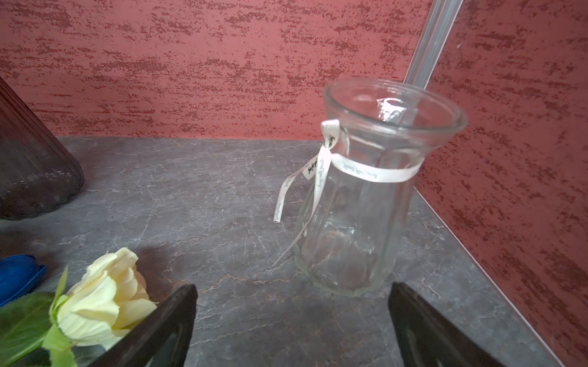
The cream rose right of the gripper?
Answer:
No.
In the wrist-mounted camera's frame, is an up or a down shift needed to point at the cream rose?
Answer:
Down.
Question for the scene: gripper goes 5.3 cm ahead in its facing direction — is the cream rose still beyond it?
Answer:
No.
